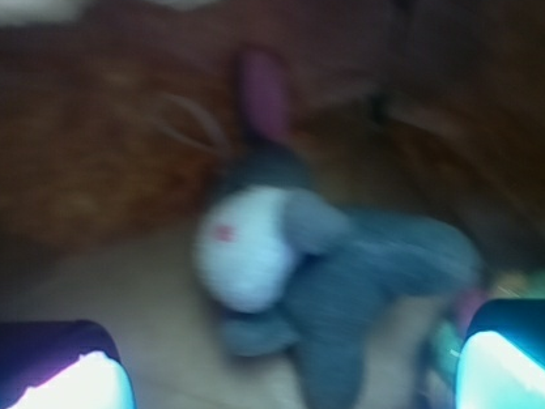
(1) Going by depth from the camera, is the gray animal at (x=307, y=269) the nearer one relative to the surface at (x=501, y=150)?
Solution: Yes
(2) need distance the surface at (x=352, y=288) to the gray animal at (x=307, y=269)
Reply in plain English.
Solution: The estimated distance from the gray animal at (x=307, y=269) to the surface at (x=352, y=288) is 1.1 centimeters.
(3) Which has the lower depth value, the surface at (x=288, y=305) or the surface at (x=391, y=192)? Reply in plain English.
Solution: From the camera's viewpoint, the closer of the surface at (x=288, y=305) and the surface at (x=391, y=192) is the surface at (x=288, y=305).
